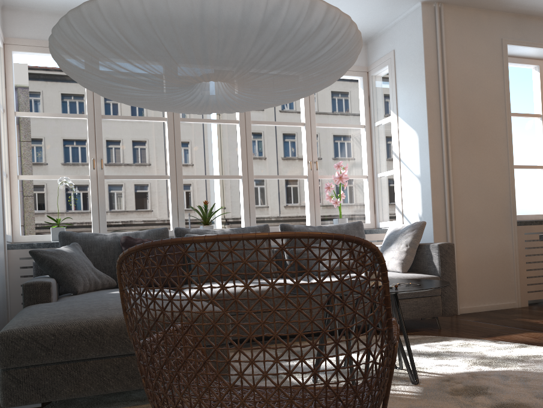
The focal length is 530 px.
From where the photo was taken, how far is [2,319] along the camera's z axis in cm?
360

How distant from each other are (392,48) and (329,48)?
126 inches

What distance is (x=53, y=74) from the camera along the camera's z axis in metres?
58.4

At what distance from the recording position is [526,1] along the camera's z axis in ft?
16.2

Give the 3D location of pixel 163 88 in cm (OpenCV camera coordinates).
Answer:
(-50, -53, 251)

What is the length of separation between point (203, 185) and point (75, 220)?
47.3ft

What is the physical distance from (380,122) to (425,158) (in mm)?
872

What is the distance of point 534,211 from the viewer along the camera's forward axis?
67.5 ft

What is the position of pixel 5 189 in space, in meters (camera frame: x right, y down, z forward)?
(-6.85, -0.36, 13.74)

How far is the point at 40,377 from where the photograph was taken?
6.93ft

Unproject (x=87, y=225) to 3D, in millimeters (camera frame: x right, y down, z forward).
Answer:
(-20094, 2311, 57979)

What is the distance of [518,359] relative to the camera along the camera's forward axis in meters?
2.82

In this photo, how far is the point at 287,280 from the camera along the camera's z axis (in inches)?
152

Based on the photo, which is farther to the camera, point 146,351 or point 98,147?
point 98,147

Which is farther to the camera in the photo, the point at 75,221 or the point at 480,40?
the point at 75,221

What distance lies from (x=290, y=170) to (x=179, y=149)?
50.5 metres

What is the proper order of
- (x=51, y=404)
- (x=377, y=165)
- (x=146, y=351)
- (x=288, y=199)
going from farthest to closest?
(x=288, y=199)
(x=377, y=165)
(x=51, y=404)
(x=146, y=351)

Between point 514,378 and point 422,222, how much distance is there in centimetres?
189

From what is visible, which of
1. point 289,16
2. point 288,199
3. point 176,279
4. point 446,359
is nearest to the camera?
point 289,16

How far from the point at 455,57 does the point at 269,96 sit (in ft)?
9.43

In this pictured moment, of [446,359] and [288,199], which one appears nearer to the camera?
[446,359]

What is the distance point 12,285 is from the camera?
406cm

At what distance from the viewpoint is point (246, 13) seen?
2.02 metres
